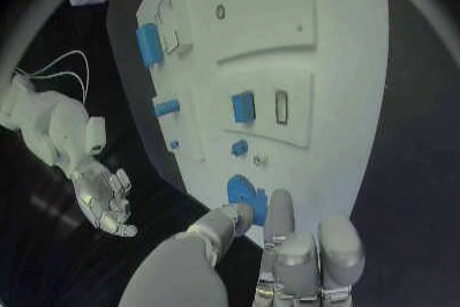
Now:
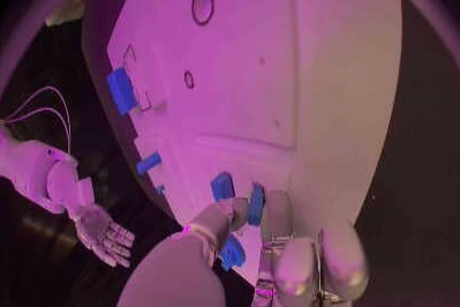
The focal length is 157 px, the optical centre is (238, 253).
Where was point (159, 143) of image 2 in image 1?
[179, 89]
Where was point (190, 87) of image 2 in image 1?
[221, 17]
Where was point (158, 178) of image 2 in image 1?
[173, 130]
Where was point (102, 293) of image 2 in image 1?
[102, 272]
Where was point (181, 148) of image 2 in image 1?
[202, 87]
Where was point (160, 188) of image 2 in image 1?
[173, 146]
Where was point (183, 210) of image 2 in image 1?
[195, 169]
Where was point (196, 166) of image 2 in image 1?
[216, 102]
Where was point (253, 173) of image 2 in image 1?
[276, 84]
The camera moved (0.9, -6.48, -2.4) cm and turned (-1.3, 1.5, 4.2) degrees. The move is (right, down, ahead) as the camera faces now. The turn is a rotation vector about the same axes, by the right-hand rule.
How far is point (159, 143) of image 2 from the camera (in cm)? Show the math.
Same point in image 1: (179, 89)
Lens distortion: too large to triangulate
Depth: about 19.2 cm
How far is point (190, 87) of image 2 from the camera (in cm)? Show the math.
Same point in image 1: (221, 17)
Lens distortion: too large to triangulate
Depth: about 9.9 cm
